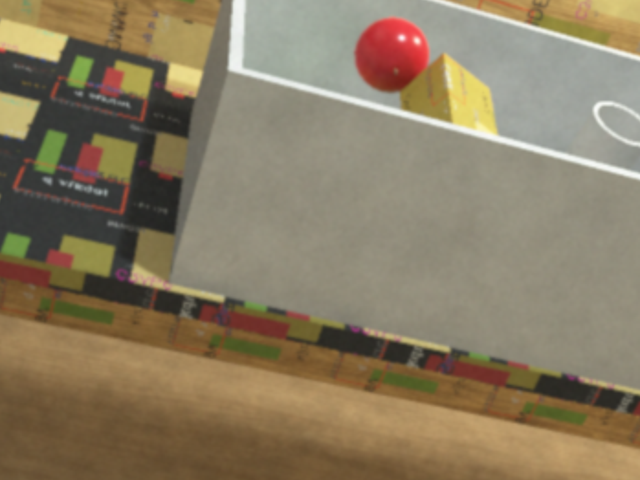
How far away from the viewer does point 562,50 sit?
4.319ft

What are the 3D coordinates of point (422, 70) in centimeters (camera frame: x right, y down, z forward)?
(11.0, -18.2, 115.6)

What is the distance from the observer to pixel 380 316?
1.03m

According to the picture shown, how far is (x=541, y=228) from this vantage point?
990 mm

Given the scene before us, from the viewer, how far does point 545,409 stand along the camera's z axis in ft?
6.69

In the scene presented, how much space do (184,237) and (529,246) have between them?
12.49 inches

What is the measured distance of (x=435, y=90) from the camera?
1.10 metres

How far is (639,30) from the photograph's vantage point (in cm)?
166.2

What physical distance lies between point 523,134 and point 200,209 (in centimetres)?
55.9

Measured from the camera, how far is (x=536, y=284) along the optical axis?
3.352 ft

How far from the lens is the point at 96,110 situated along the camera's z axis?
1.26 metres

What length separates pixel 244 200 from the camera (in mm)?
961

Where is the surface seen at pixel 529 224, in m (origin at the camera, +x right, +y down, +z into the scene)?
(0.191, -0.014, 0.988)

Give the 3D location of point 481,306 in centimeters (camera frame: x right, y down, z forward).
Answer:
(15.4, 6.4, 103.2)

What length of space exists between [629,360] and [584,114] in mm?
402
